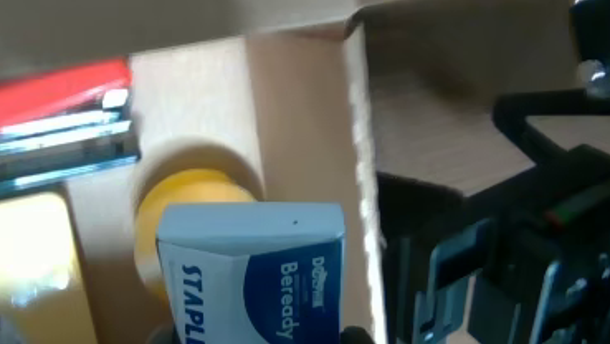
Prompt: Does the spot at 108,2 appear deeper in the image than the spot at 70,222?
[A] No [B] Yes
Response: [A]

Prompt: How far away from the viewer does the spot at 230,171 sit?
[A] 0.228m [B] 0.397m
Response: [A]

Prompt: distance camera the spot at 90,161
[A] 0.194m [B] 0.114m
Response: [A]

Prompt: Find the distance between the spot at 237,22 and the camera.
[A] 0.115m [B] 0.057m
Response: [A]

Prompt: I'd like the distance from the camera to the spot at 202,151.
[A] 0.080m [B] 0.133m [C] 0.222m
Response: [C]

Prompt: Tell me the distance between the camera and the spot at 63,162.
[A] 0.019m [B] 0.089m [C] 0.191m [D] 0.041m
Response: [C]

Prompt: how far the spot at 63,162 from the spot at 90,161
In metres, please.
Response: 0.010m

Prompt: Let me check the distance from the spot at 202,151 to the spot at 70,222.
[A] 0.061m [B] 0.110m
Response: [A]

